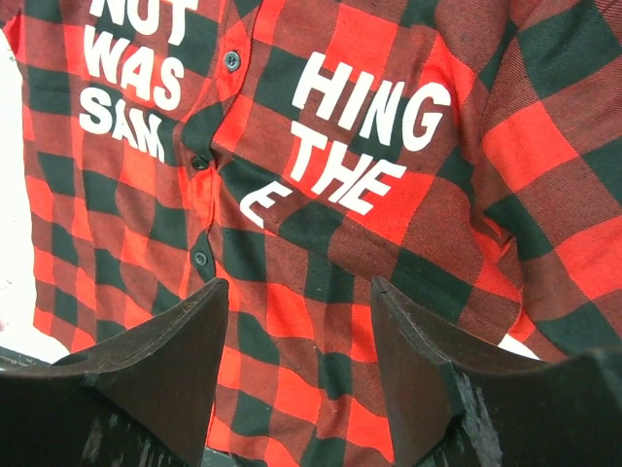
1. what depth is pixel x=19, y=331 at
49.5cm
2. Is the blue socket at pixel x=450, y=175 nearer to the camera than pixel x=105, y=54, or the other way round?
I'd need a view that shows the blue socket, and this one doesn't.
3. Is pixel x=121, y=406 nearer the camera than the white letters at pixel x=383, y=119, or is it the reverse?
pixel x=121, y=406
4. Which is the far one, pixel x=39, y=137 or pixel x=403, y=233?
pixel x=39, y=137
